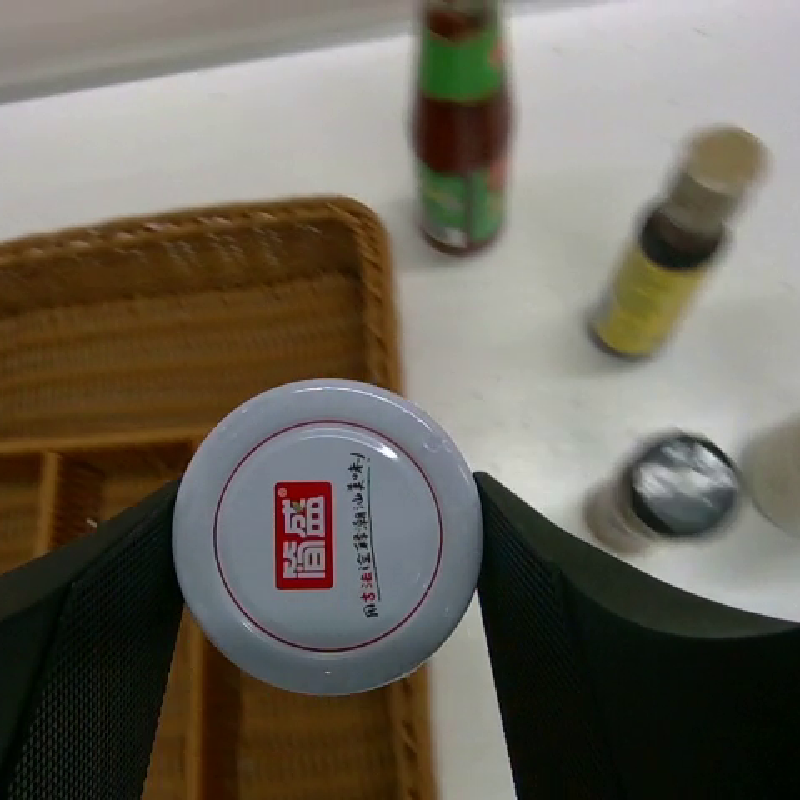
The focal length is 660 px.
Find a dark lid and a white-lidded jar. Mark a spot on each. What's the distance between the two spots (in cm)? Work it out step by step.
Dark lid: pixel (680, 484), depth ≈ 24.6 cm
White-lidded jar: pixel (329, 520), depth ≈ 12.5 cm
Gap in the image plane ≈ 12.8 cm
Depth gap = 24.6 − 12.5 = 12.1 cm
Distance = √(gap in the image plane² + depth gap²) = √(12.8² + 12.1²) = 17.6 cm
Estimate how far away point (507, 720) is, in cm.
11.3
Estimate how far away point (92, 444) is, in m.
0.340
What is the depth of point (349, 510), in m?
0.124
